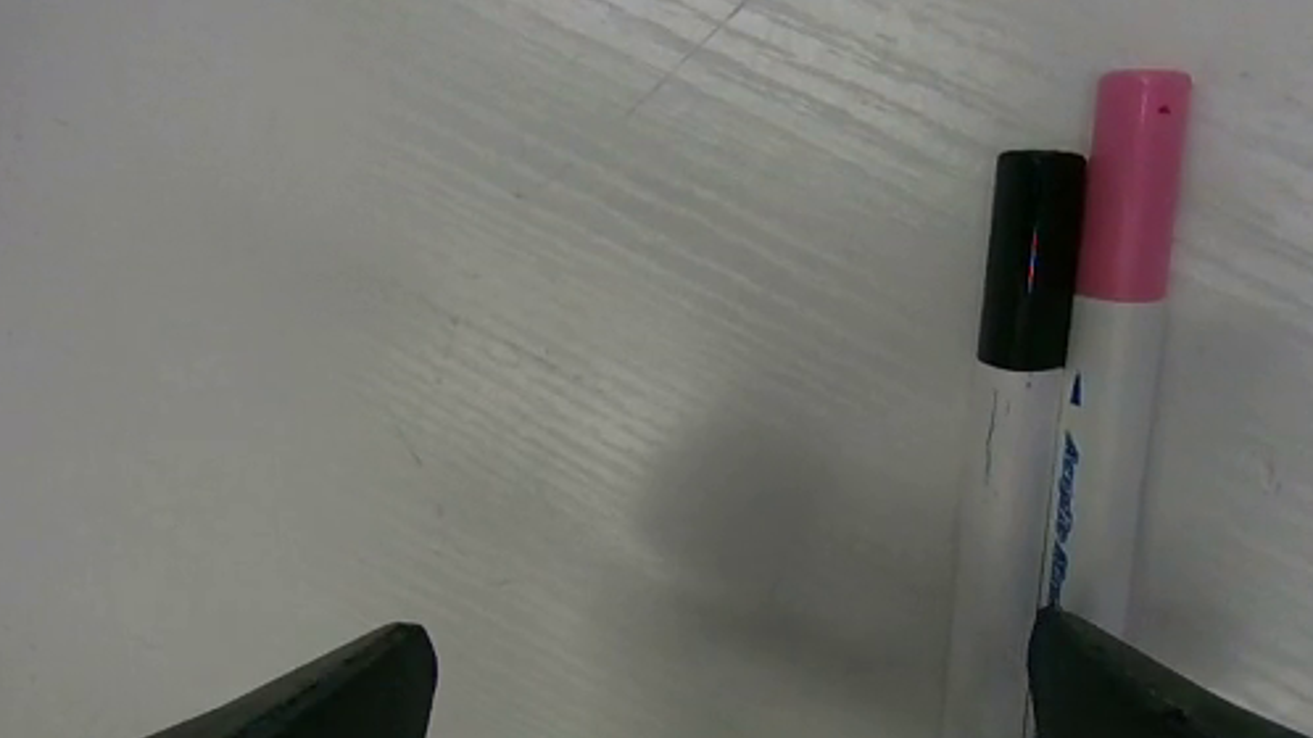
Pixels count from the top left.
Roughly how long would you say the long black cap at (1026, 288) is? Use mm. approx. 31 mm
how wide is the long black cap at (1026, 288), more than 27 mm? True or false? false
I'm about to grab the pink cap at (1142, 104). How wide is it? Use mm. approx. 11 mm
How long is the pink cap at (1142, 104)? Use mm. approx. 30 mm
